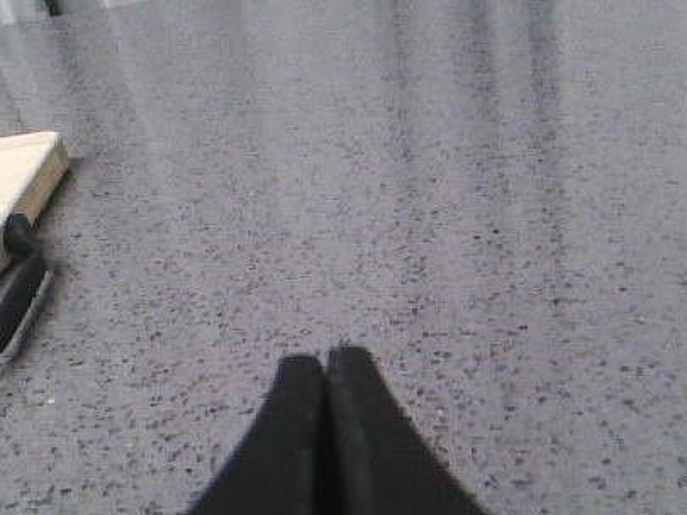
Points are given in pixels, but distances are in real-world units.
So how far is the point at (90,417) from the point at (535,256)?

0.15 m

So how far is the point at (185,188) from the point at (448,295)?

0.15 m

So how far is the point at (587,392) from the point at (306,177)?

0.17 m

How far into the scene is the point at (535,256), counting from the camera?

0.28 m

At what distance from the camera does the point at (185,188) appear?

0.36 m

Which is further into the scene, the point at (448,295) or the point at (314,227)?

the point at (314,227)

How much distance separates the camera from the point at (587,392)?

0.22 m

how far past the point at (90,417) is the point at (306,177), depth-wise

0.11 m

